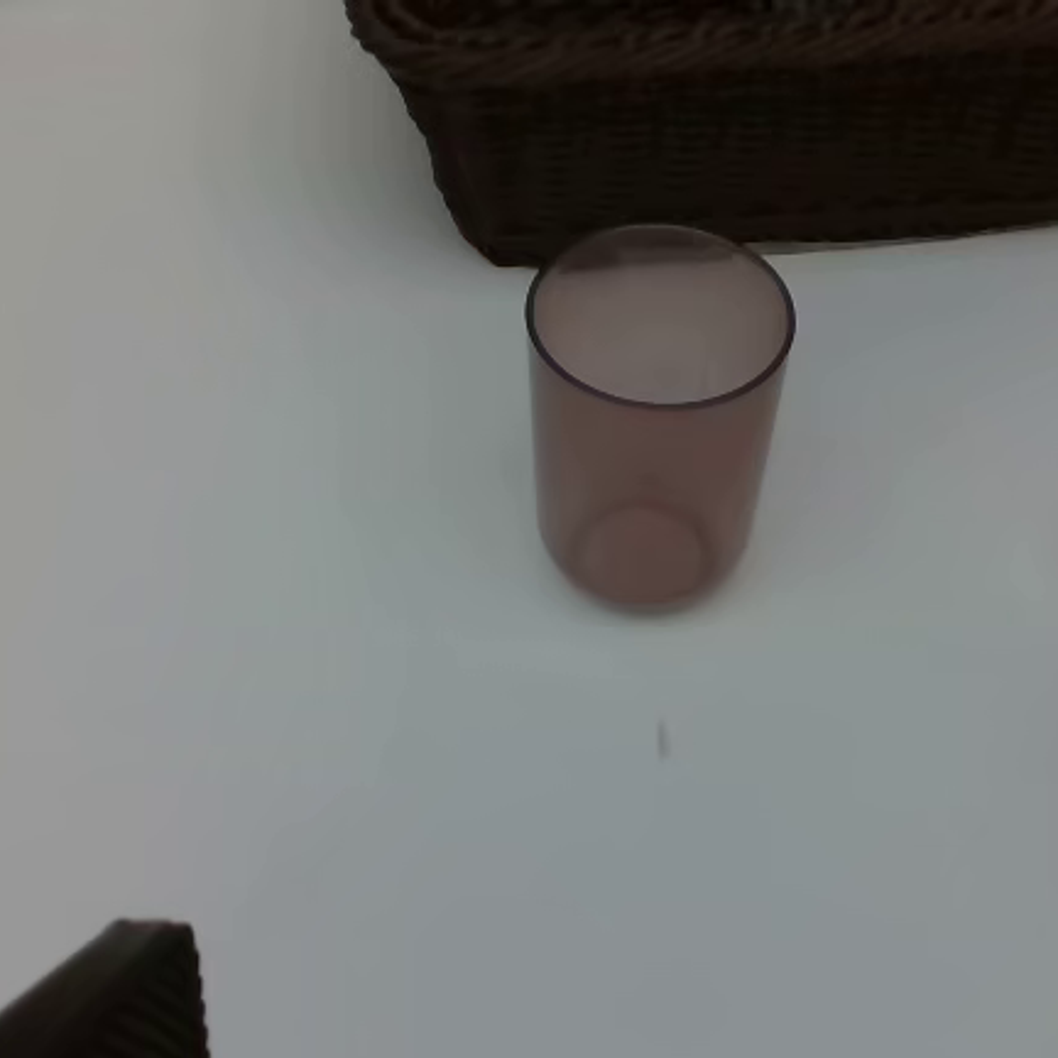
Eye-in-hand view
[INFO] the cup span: 4 inches
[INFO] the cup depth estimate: 14 inches
